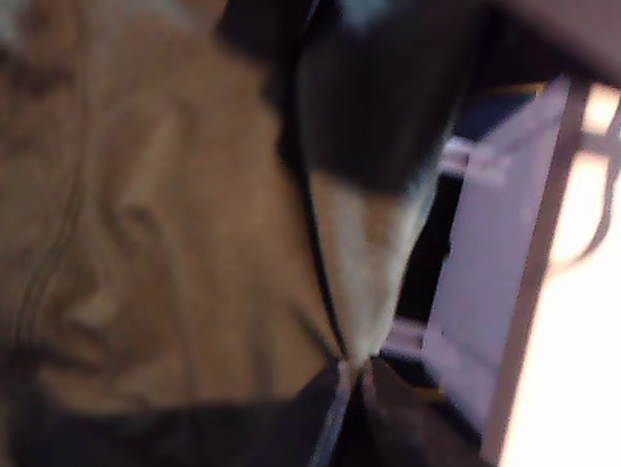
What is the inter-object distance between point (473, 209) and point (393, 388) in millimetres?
735

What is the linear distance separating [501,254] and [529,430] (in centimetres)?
45.8

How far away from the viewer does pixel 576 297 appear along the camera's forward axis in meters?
0.240

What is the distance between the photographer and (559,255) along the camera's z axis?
0.793 ft

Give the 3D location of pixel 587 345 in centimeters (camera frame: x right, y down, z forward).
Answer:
(9.6, 3.9, 23.9)

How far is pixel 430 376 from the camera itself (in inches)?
33.93

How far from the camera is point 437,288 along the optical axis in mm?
885

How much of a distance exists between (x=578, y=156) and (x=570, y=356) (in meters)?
0.070

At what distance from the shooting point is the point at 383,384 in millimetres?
116

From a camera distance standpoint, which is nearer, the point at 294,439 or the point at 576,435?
the point at 294,439

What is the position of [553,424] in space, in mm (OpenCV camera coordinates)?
(84, 66, 238)

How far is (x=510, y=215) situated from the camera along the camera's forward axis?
0.687 m

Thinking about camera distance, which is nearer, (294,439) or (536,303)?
(294,439)

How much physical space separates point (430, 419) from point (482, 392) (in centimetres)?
54.8

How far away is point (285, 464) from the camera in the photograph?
0.091 meters

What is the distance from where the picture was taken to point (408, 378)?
88.1 cm

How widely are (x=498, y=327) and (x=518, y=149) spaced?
0.199 metres

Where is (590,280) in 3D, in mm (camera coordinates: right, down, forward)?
(98, 16, 241)

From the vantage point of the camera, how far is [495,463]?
23.5cm

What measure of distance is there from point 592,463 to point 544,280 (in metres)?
0.064
